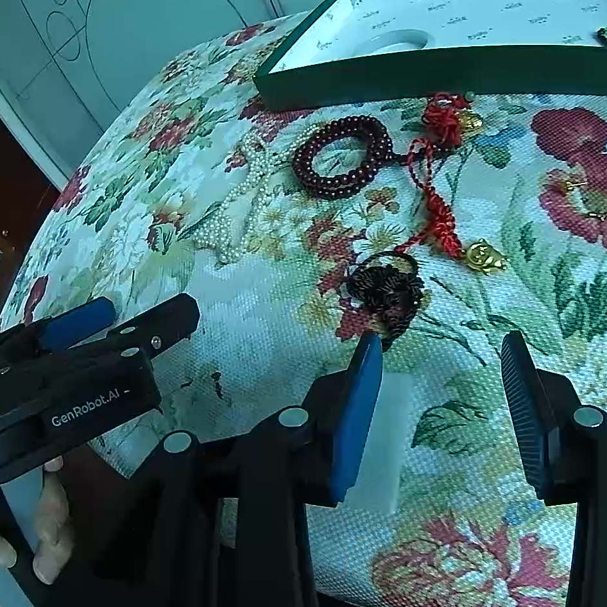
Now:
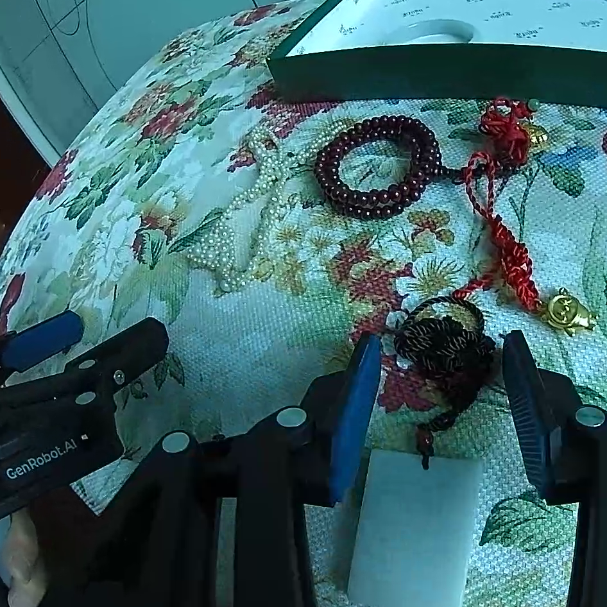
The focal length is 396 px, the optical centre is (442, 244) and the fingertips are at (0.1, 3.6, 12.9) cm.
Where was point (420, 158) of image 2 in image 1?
[374, 148]
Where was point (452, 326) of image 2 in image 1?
[390, 271]
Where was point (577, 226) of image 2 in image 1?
[500, 191]
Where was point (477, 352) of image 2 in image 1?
[409, 290]
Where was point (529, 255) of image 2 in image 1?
[453, 214]
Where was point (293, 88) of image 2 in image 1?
[275, 100]
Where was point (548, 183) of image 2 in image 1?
[479, 159]
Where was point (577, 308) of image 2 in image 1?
[490, 253]
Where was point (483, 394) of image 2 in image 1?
[415, 323]
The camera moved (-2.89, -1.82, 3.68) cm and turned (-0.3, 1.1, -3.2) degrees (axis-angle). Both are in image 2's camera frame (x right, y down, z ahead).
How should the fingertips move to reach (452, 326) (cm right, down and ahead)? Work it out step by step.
Same point in image 1: (390, 271)
Lens distortion: small
Corrected for the turn = (390, 271) rotated by (0.3, -1.1, 3.2) degrees = (381, 266)
Disparity in x = 381 - 452 = -71 px
Pixels from centre = 381 - 442 = -61 px
Depth = (focal length * move right - pixels from centre * move ahead) / disparity = (396 * (-2.89) - (-61) * 3.68) / (-71) = (-1144.44 - (-224.48)) / (-71) = -919.96 / (-71) = 13.0 cm
Right of the camera = (x - centre x) * depth / focal length = (452 - 442) * 13.0 / 396 = 0.3 cm
Down from the camera = (y - centre y) * depth / focal length = (326 - 244) * 13.0 / 396 = 2.7 cm
Offset = (right, down, depth) - fingertips = (0.3, 2.7, 13.0) - (0.1, 3.6, 12.9) = (0.2, -0.9, 0.1) cm
Is that point where the fingertips would close? yes
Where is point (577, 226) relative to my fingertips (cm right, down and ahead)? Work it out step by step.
Same point in image 1: (500, 191)
Lens distortion: small
Corrected for the turn = (500, 191) rotated by (0.3, -1.1, 3.2) degrees = (495, 192)
Disparity in x = 495 - 577 = -82 px
Pixels from centre = 495 - 442 = 53 px
Depth = (focal length * move right - pixels from centre * move ahead) / disparity = (396 * (-2.89) - 53 * 3.68) / (-82) = (-1144.44 - 195.04) / (-82) = -1339.48 / (-82) = 16.3 cm
Right of the camera: about 5.8 cm
Down from the camera: about -0.8 cm
Offset = (right, down, depth) - fingertips = (5.8, -0.8, 16.3) - (0.1, 3.6, 12.9) = (5.7, -4.4, 3.4) cm
Is that point where the fingertips would close? no
